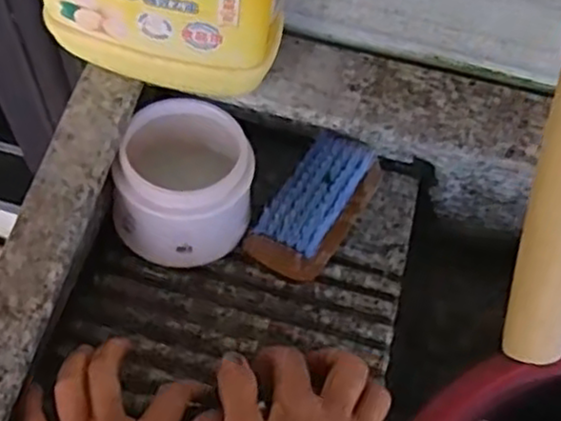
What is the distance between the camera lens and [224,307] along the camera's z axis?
517mm

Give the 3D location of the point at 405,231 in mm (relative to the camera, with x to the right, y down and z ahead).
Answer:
(94, 16, 570)

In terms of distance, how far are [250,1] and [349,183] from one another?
18.5 cm

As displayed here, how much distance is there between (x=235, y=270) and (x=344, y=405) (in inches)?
5.58

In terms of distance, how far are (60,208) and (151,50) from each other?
110mm

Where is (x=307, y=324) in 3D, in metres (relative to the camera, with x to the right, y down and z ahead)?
(0.018, 0.078, 0.516)

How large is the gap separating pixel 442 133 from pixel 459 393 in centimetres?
17.2

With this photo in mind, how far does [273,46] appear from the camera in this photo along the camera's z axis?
45.5 centimetres

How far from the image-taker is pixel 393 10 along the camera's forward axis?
0.48 m

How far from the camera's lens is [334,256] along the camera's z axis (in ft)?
1.79

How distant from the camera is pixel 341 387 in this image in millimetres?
440

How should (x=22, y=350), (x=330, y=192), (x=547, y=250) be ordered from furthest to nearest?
(x=330, y=192)
(x=22, y=350)
(x=547, y=250)

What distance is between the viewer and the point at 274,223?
52.2 cm

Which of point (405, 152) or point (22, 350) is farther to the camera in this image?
point (405, 152)

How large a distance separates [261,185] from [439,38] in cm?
17.0

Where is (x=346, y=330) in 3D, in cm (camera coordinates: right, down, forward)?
(4.5, 8.3, 51.6)

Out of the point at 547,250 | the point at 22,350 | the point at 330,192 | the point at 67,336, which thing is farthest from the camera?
the point at 330,192

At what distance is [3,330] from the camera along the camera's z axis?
1.336 feet

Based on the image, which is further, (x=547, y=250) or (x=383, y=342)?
(x=383, y=342)

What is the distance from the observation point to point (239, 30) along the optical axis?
419mm

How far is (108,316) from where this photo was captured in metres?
0.50

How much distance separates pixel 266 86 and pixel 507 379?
259mm

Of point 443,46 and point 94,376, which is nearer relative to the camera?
point 94,376
